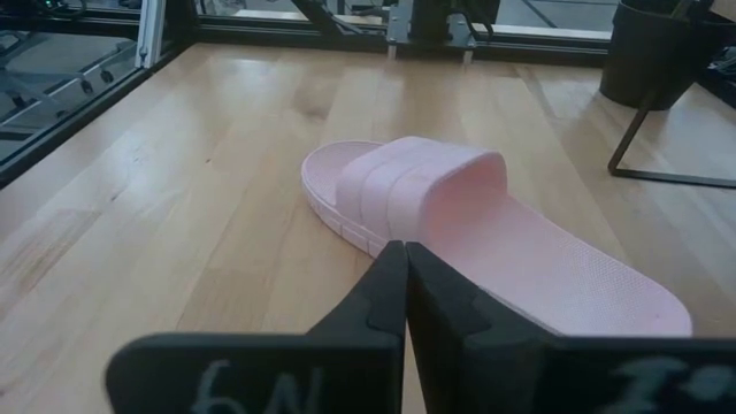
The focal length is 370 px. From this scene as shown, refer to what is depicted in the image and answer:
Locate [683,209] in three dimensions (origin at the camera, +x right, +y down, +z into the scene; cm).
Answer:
(25.5, 0.4, 29.5)

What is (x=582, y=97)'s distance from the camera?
0.454 metres

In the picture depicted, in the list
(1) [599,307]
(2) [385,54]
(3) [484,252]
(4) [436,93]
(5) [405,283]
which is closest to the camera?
(5) [405,283]

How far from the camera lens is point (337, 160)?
0.298m

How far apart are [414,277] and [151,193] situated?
10.44 inches

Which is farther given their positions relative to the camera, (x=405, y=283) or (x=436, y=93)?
(x=436, y=93)

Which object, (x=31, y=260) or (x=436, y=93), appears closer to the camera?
(x=31, y=260)

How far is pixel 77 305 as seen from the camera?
0.683 ft

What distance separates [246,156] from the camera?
1.076 feet

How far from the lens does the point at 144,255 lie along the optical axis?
23.8 cm

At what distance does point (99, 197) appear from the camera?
28.0cm

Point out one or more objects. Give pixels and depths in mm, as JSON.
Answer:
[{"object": "wide strap", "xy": [431, 178], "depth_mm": 205}]

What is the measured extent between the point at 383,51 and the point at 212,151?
1.040ft

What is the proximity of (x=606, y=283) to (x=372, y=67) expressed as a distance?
15.72 inches

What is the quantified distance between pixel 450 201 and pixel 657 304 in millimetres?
117

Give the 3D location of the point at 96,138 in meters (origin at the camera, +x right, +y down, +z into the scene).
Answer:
(-0.248, -0.062, 0.341)

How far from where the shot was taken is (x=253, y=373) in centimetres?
3.4

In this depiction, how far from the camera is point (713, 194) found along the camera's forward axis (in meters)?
0.311
